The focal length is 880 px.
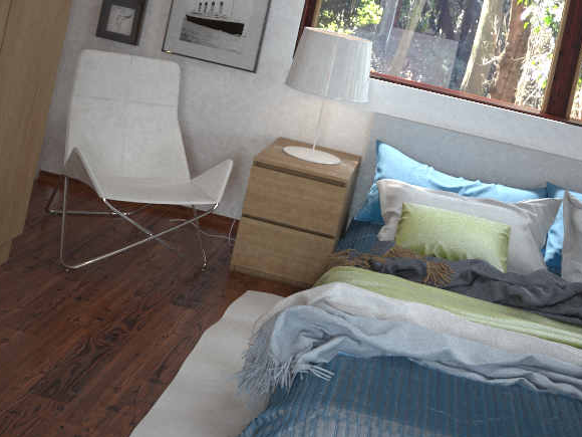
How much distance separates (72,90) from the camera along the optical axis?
157 inches

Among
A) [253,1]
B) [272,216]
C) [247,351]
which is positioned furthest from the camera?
[253,1]

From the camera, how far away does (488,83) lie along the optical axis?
14.5 ft

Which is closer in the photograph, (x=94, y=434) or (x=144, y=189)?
(x=94, y=434)

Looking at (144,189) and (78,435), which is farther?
(144,189)

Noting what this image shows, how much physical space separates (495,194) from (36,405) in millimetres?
2247

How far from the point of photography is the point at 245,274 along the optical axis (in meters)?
4.05

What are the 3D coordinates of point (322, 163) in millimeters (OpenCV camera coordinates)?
(143, -248, 4068)

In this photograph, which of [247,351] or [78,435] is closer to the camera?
[78,435]

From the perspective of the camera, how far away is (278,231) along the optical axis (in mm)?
3968

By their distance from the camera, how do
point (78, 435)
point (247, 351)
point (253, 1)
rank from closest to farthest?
point (78, 435), point (247, 351), point (253, 1)

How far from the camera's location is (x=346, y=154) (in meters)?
4.42

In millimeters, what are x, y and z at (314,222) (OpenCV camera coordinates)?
(104, 14, 3931)

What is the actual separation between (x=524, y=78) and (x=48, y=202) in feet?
7.76

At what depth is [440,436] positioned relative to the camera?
2.33 metres

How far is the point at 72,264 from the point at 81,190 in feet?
3.50

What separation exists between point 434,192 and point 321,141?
755 mm

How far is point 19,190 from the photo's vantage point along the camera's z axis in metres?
3.16

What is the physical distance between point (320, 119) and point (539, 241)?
1.13 metres

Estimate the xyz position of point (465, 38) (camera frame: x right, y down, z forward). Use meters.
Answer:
(0.89, -0.90, 4.38)

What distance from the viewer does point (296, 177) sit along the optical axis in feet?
12.8

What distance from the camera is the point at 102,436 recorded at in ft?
8.64

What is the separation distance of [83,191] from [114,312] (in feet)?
4.89
